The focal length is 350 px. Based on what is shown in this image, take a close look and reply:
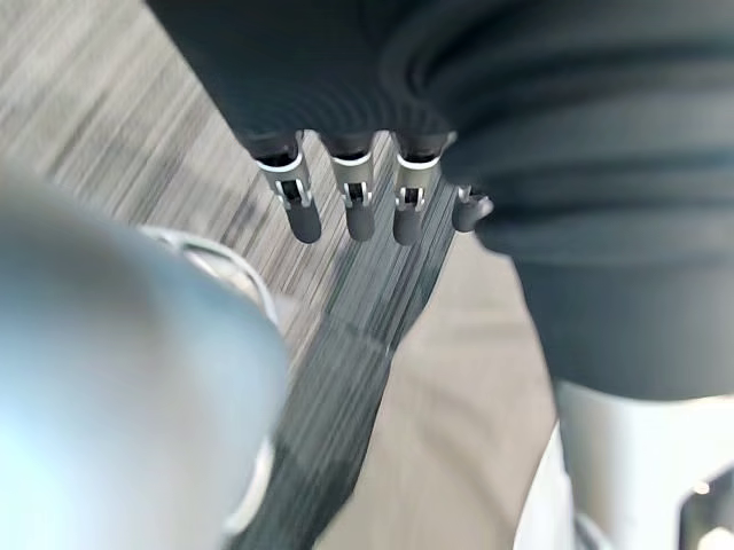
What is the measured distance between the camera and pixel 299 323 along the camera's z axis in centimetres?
59.1

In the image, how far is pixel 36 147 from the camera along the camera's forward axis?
0.489 meters

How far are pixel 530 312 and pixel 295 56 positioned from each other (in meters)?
0.066

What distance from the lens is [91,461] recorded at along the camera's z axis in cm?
9.9

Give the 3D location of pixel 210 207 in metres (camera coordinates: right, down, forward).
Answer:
(-0.266, -0.125, 0.557)

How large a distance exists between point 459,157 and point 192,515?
0.465 ft

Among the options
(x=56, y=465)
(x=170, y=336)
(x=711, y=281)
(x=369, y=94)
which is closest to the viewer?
(x=711, y=281)

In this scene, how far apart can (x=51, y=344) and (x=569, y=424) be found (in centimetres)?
14.0

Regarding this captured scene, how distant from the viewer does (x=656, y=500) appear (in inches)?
2.37

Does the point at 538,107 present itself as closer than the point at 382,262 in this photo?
Yes

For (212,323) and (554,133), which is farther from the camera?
(212,323)

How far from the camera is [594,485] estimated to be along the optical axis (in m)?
0.067

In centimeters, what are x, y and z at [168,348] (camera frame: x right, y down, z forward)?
(-7.5, 2.3, 12.5)

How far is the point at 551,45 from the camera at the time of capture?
0.045 meters

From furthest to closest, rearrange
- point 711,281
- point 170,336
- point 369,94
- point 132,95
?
point 132,95
point 170,336
point 369,94
point 711,281

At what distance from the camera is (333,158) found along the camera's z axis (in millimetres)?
141

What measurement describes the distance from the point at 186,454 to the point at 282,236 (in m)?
0.501

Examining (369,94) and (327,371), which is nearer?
(369,94)

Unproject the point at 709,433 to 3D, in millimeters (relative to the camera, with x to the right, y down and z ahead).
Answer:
(53, 23, 54)

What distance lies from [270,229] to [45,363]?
0.507m

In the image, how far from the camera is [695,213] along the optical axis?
0.046 m

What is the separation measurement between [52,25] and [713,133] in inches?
31.56

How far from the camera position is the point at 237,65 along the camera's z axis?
0.223ft
